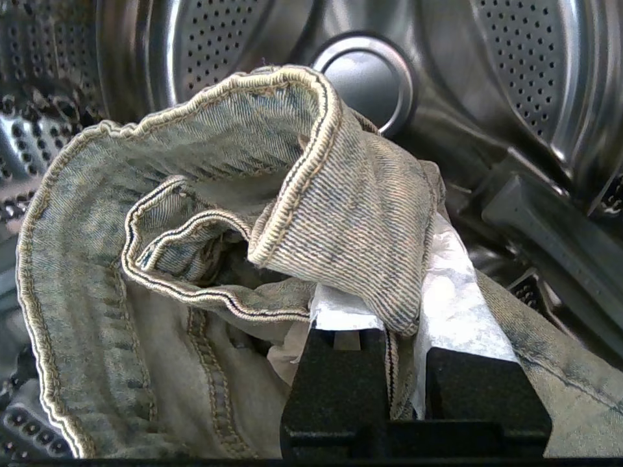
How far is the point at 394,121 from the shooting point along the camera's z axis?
0.46 m

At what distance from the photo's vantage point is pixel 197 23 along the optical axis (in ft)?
1.56

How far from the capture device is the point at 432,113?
1.506 ft

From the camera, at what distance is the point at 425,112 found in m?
0.46

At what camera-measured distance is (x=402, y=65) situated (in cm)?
44.0

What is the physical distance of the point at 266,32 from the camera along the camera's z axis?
18.56 inches

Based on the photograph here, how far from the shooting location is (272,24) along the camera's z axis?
0.47m

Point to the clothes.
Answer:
(339,213)

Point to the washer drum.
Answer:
[586, 98]
